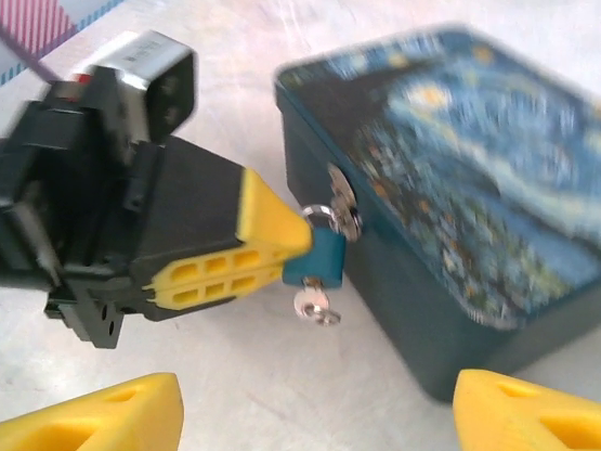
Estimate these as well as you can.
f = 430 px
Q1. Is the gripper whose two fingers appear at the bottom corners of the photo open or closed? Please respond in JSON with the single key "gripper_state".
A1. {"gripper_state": "open"}

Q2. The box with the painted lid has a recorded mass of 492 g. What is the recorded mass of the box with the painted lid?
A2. The recorded mass of the box is 492 g.

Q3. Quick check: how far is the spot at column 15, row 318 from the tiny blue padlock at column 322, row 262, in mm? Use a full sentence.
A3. Measured in 3D, the distance from the spot at column 15, row 318 to the tiny blue padlock at column 322, row 262 is 268 millimetres.

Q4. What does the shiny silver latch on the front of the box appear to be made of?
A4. Metal

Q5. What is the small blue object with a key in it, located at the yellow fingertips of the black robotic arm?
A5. The small blue object is a padlock.

